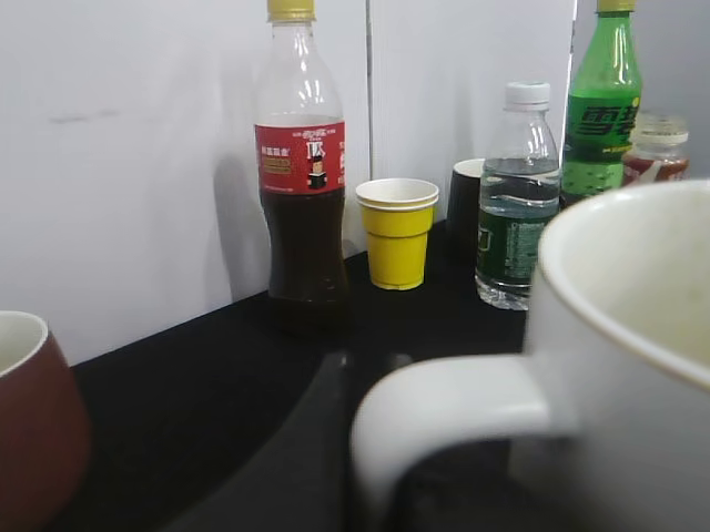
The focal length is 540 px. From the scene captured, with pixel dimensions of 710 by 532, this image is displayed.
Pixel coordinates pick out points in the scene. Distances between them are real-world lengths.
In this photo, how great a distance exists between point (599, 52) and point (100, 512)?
503mm

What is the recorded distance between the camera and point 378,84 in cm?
52.5

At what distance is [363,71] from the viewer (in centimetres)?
50.7

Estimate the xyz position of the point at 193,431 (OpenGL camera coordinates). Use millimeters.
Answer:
(-90, -103, -306)

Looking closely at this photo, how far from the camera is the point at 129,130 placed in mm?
370

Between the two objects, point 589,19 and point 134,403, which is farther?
point 589,19

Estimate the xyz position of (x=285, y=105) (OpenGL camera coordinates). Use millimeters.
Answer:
(-45, 92, -353)

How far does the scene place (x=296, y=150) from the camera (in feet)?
1.157

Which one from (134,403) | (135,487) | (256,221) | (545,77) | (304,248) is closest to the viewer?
(135,487)

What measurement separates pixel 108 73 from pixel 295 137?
0.127 metres

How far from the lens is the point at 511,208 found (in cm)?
41.1

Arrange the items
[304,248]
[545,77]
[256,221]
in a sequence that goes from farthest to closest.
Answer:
[545,77], [256,221], [304,248]

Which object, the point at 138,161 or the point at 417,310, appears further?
the point at 417,310

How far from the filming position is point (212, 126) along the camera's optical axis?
1.349 ft

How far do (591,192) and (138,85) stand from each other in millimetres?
403

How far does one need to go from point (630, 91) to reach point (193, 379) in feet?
1.418

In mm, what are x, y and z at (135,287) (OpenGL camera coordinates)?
(-159, -29, -398)

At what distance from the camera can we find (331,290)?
398 millimetres

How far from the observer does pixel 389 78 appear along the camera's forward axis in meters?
0.534

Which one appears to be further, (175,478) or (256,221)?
(256,221)

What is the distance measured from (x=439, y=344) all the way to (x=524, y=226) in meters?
0.110

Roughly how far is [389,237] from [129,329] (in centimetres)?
21.3

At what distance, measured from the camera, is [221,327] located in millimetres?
417
